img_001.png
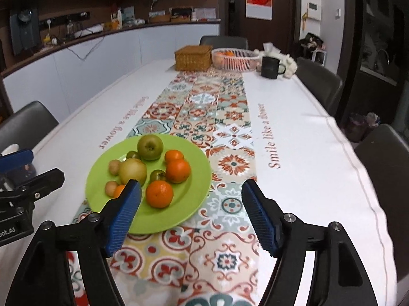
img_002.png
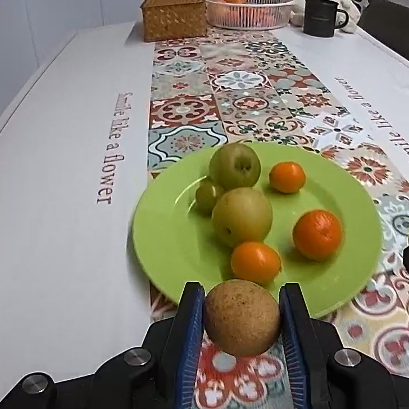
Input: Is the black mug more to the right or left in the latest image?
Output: right
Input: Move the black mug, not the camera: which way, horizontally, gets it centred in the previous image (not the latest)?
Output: left
